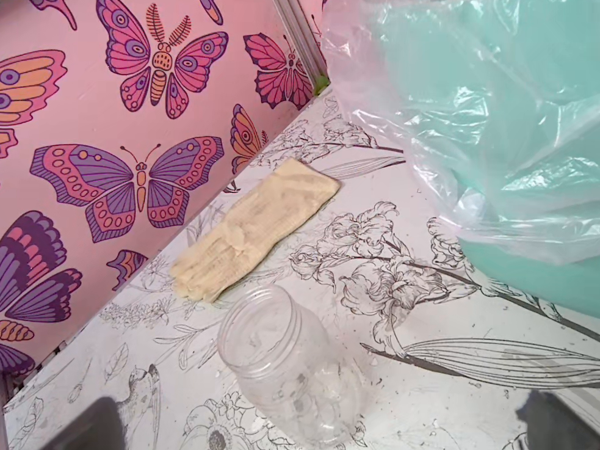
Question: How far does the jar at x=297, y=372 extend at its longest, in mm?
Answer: 142 millimeters

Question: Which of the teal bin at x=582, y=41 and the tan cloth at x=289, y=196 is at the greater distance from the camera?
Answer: the tan cloth

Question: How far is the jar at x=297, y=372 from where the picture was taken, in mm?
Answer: 284 millimeters

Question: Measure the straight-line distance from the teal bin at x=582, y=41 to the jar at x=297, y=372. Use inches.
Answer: 9.6 inches

